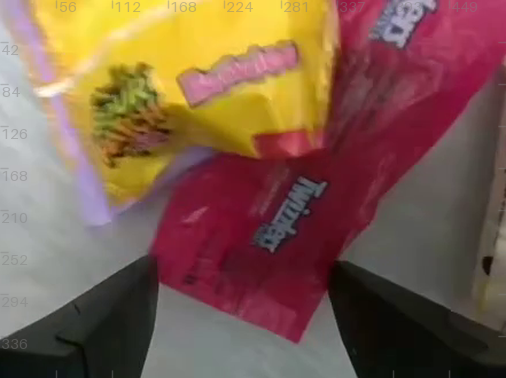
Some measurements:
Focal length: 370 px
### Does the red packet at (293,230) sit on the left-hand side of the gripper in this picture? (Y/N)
N

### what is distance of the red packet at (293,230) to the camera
Its depth is about 9.8 centimeters.

